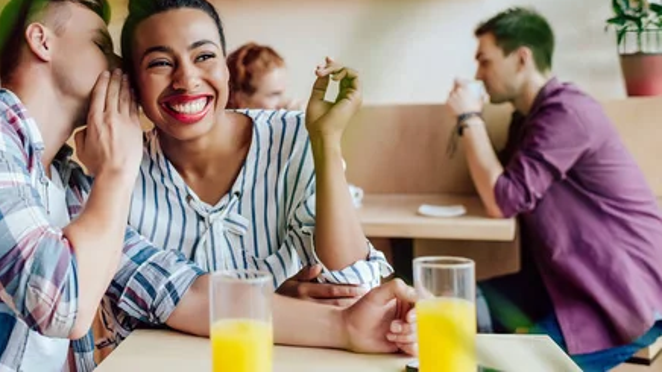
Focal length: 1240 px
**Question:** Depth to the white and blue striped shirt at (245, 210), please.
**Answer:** approximately 202.2 cm

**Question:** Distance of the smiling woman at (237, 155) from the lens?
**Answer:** approximately 207.6 cm

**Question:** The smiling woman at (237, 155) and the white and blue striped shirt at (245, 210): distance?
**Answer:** approximately 10.1 cm

